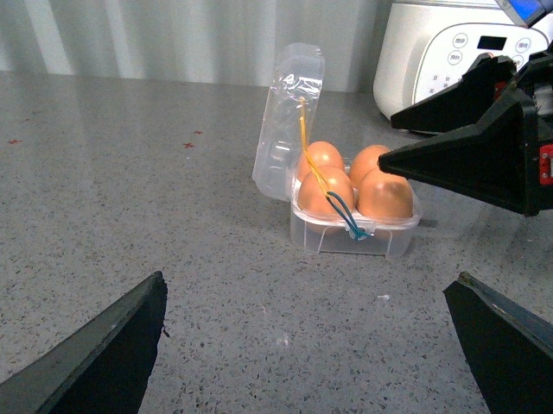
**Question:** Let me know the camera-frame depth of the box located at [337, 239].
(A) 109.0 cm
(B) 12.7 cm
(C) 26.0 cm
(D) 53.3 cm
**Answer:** C

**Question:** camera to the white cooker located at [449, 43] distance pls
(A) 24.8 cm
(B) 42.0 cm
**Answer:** B

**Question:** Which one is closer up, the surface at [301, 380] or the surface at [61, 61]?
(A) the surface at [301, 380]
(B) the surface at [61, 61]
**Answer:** A

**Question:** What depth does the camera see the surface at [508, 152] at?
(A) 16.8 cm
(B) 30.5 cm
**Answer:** A

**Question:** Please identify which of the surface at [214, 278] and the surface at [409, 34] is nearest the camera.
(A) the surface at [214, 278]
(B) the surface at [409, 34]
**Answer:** A

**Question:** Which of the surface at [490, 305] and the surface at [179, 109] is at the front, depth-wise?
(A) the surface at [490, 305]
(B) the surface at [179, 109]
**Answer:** A

